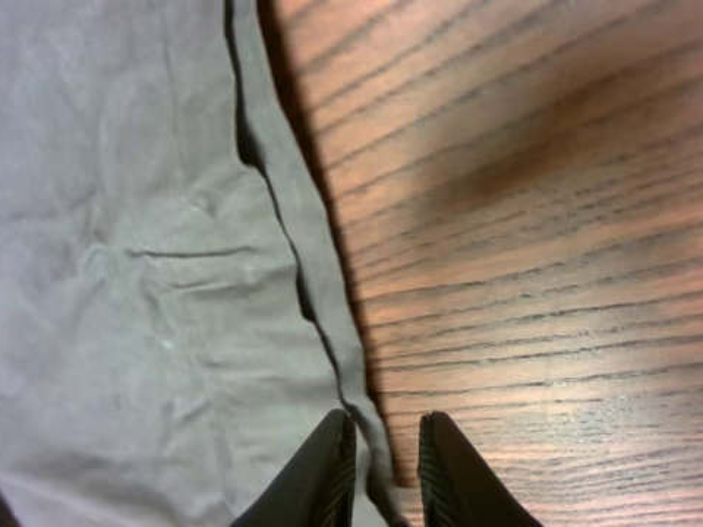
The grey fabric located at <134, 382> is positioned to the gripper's left.
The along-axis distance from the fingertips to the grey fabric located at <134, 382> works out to 3.3 in.
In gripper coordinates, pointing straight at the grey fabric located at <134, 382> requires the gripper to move down.
